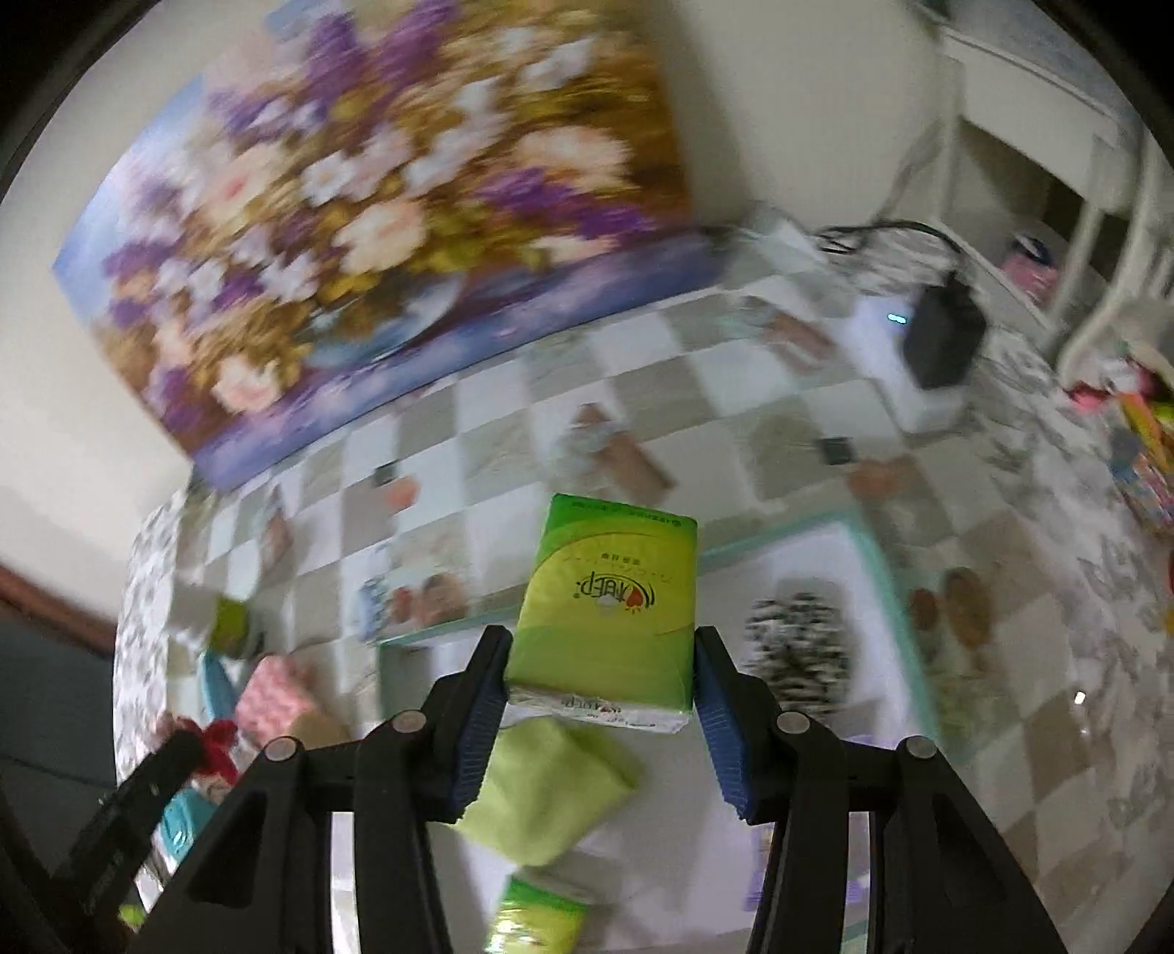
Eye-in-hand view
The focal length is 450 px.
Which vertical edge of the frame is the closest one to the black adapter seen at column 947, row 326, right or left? right
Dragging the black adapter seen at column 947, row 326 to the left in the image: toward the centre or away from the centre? toward the centre
